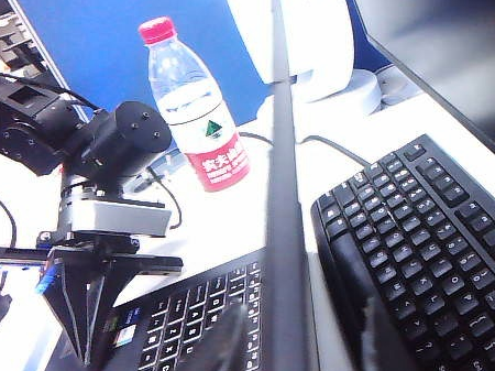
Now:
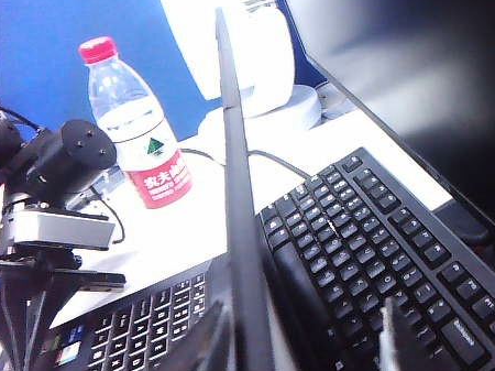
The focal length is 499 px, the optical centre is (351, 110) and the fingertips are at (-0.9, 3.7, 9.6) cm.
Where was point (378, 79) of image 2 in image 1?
[447, 62]
